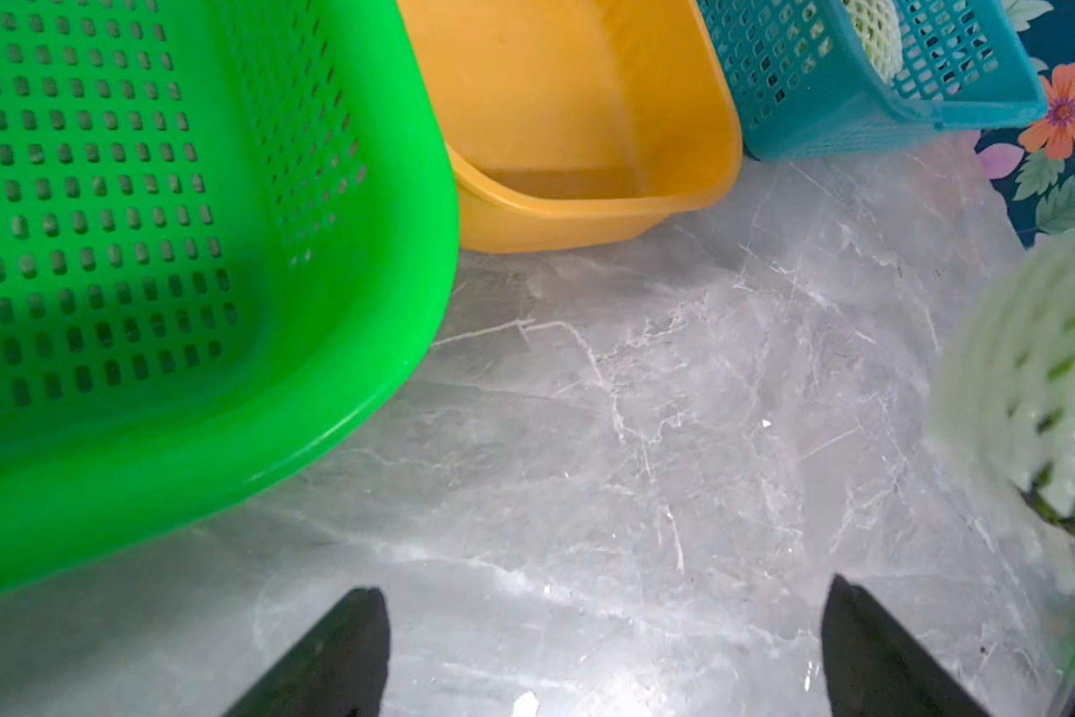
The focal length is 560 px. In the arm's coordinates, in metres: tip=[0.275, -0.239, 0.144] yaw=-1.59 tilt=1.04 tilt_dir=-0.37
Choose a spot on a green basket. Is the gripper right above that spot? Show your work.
Green basket: pixel (152, 233)
Spot straight below the gripper: (427, 610)
Offset right in the picture ≈ -0.108 m
Offset up in the picture ≈ 0.104 m
Picture right, in the arm's axes = (cos(yaw), sin(yaw)) = (cos(-1.59), sin(-1.59)) = (-0.019, -1.000)
Picture up, in the arm's axes = (-sin(yaw), cos(yaw)) = (1.000, -0.019)
Move = offset right × picture right + offset up × picture up = -0.108 × (-0.019, -1.000) + 0.104 × (1.000, -0.019) = (0.106, 0.106) m
Target = tip + move = (0.275, -0.239) + (0.106, 0.106) = (0.381, -0.133) m
Distance to move = √(0.106² + 0.106²) = 0.150 m
Lined up (within 0.02 m)? 0.150 ≥ 0.02, so no
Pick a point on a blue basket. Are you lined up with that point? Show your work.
Blue basket: pixel (813, 97)
Spot straight below the gripper: (427, 610)
Offset right in the picture ≈ 0.160 m
Offset up in the picture ≈ 0.241 m
Picture right, in the arm's axes = (cos(yaw), sin(yaw)) = (cos(-1.59), sin(-1.59)) = (-0.019, -1.000)
Picture up, in the arm's axes = (-sin(yaw), cos(yaw)) = (1.000, -0.019)
Move = offset right × picture right + offset up × picture up = 0.160 × (-0.019, -1.000) + 0.241 × (1.000, -0.019) = (0.238, -0.165) m
Target = tip + move = (0.275, -0.239) + (0.238, -0.165) = (0.513, -0.404) m
Distance to move = √(0.238² + (-0.165)²) = 0.290 m
Lined up (within 0.02 m)? 0.290 ≥ 0.02, so no
